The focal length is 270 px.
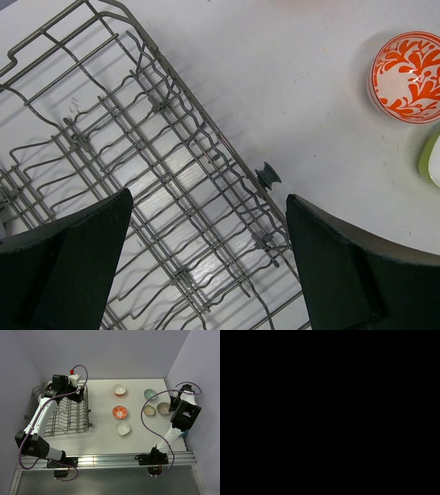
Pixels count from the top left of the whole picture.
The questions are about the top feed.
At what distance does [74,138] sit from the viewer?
0.375 metres

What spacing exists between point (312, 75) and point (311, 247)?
1.097 ft

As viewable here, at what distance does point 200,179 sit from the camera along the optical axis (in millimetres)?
379

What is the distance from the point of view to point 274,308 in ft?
1.246

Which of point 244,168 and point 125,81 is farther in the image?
point 125,81

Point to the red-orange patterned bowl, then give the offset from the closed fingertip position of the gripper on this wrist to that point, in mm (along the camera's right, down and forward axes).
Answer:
[409, 76], offset (271, -143, 221)

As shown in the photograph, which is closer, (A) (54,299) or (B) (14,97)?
(A) (54,299)

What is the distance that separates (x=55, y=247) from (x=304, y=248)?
0.095 m

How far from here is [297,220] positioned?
0.128m

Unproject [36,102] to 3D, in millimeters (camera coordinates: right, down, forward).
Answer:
(-259, -92, 377)

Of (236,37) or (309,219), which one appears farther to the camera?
(236,37)

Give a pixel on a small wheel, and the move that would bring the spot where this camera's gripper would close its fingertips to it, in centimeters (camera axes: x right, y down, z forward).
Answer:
[268,177], offset (5.9, -0.6, 13.8)

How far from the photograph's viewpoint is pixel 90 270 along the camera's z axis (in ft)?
0.340

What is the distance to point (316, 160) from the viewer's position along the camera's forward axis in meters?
0.384

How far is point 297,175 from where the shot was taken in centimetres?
38.3

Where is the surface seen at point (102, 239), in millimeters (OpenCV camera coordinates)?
(-50, 31, 114)

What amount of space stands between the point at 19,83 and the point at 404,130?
0.556 metres

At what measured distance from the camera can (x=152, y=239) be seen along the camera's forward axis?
0.378 meters

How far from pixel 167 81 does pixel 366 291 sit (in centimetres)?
36.1
